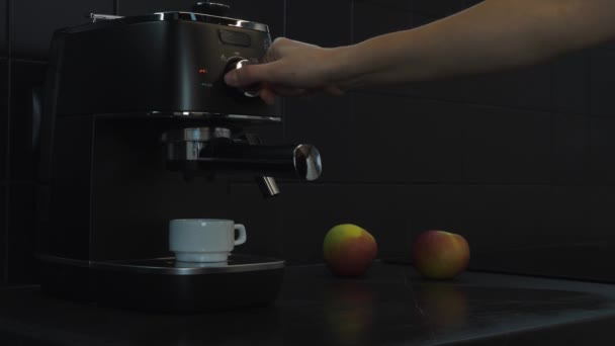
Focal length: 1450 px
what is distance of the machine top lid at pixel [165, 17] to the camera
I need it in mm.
The depth is 1557 millimetres.
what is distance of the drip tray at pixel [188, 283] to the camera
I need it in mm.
The depth is 1537 millimetres.
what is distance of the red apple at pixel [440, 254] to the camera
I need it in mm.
The depth is 1936 millimetres.
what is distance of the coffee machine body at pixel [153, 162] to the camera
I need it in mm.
The depth is 1639 millimetres.
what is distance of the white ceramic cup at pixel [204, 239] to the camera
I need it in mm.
The depth is 1574 millimetres.
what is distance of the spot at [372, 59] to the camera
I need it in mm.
The depth is 1453 millimetres.
